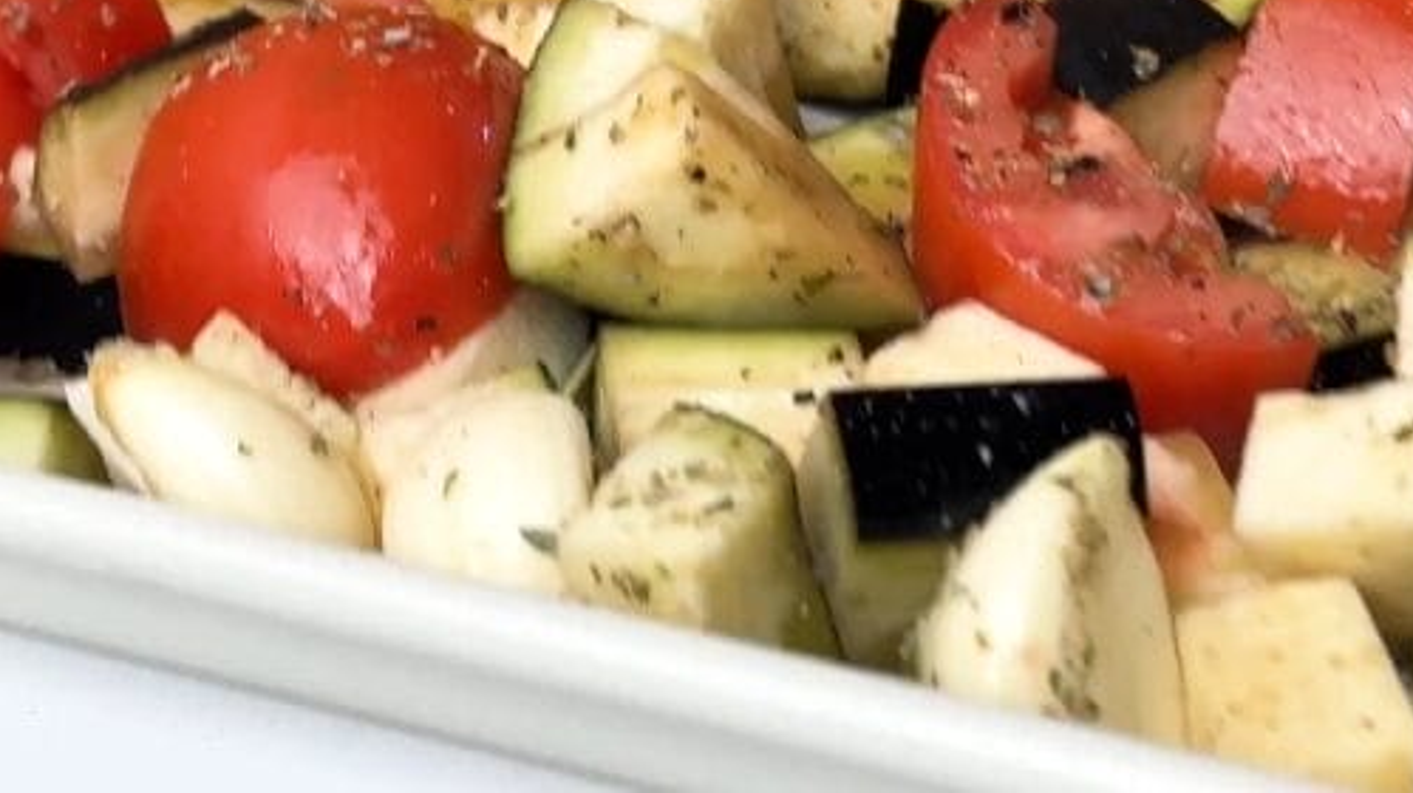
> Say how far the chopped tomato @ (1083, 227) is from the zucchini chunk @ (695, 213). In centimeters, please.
4.4
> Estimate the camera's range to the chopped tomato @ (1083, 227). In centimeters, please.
44.1
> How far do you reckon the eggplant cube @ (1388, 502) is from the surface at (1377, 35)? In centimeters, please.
7.5
